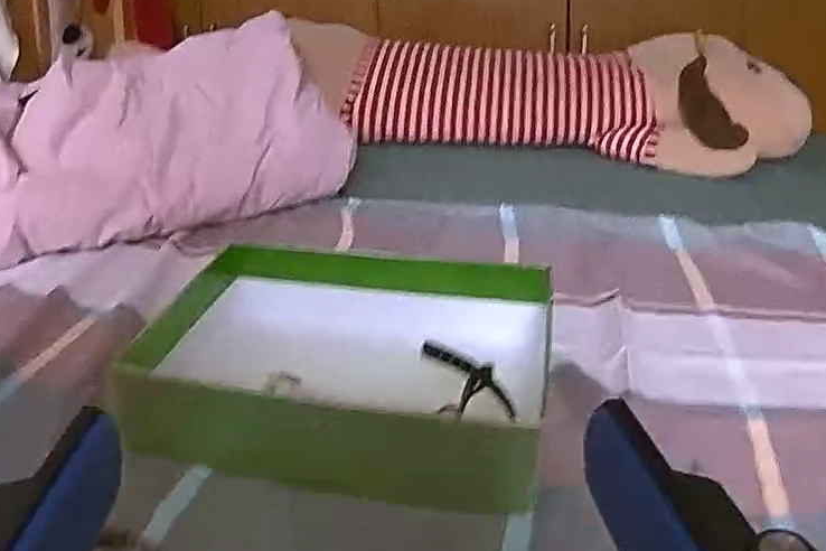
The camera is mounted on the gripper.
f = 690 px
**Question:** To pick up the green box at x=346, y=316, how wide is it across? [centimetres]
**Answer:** About 30.2cm, judging by the image.

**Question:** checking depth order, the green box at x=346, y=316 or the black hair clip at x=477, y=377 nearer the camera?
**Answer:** The nearer one is the black hair clip.

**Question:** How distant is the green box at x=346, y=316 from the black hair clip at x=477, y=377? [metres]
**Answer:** approx 0.199m

